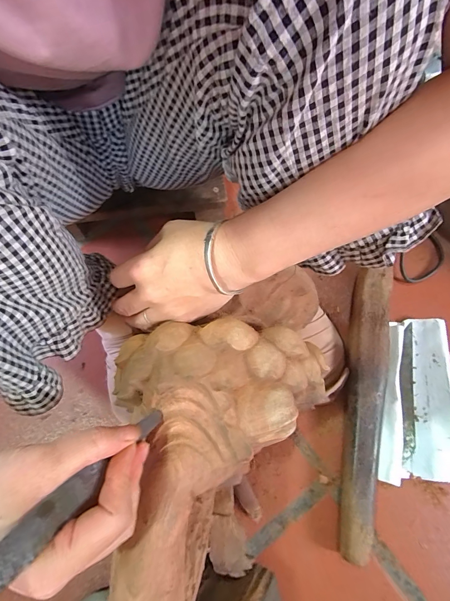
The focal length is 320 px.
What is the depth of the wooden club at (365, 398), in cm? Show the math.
Endpoints: (372, 270), (357, 565)
True size: about 39.5 cm
Size in the image = sqrt((372 - 357)^2 + (565 - 270)^2) = 295 px
Distance from the camera = focal length * true size / size in the image = 320 * 39.5 / 295 = 42.8 cm
